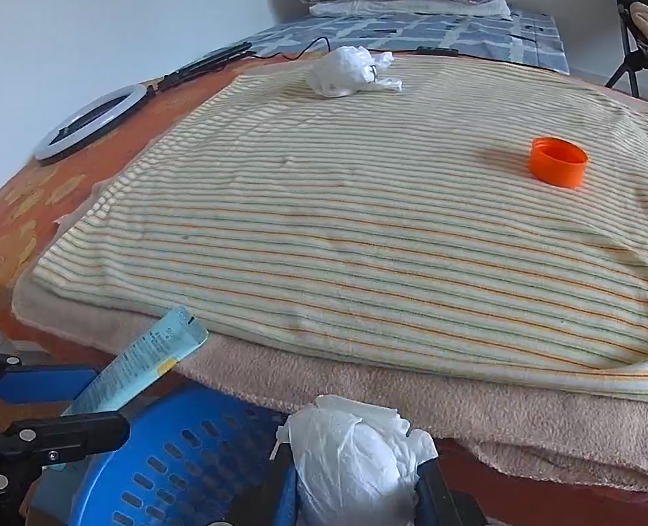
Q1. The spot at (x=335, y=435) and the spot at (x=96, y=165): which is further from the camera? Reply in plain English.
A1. The spot at (x=96, y=165).

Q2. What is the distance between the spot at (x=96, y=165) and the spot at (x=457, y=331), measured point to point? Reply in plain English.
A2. Estimated: 52.7 cm.

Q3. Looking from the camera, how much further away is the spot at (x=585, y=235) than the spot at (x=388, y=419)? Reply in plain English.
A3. By about 11.2 cm.

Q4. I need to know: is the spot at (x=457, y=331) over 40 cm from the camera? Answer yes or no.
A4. no

